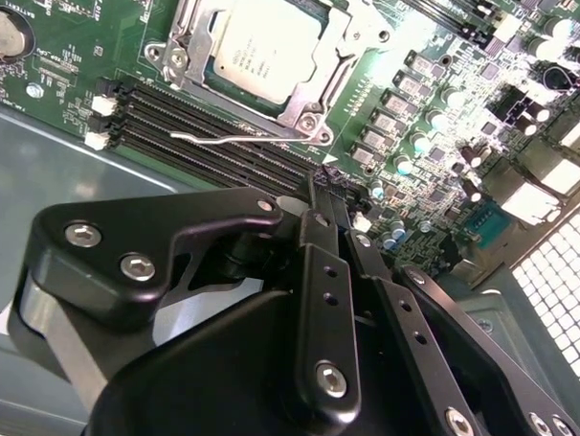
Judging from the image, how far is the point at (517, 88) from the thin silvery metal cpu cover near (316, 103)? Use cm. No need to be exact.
I get 10 cm.
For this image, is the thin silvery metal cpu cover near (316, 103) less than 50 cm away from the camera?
yes
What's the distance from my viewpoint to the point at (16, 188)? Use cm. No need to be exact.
That's 17 cm.
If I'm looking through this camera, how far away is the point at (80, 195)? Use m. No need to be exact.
About 0.18 m.
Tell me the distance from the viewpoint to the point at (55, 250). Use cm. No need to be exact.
Approximately 7 cm.
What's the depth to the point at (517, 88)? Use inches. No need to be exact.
Maybe 7 in.
